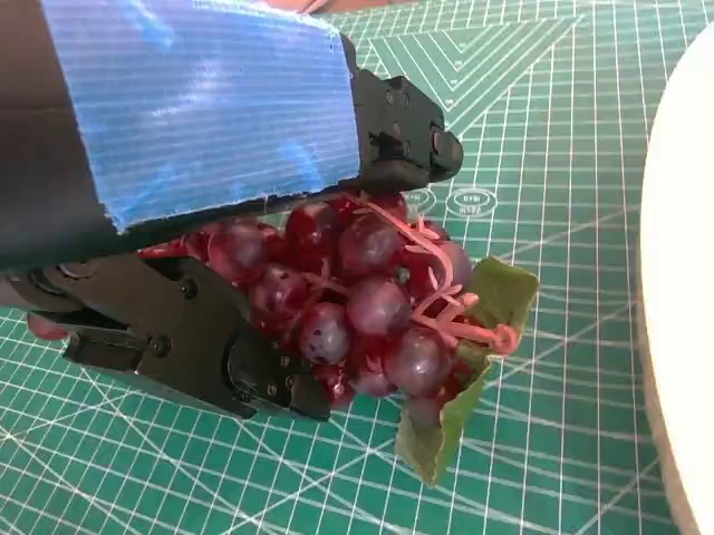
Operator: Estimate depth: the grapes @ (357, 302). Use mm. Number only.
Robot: 113
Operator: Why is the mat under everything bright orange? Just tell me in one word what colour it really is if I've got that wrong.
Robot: Green
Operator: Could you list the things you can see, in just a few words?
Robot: Gripper, grapes, leaf, lined mat, white round object
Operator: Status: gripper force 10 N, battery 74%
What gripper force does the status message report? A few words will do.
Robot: 10 N
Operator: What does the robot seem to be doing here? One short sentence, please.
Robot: It seems to be picking up a bunch of grapes with its gripper.
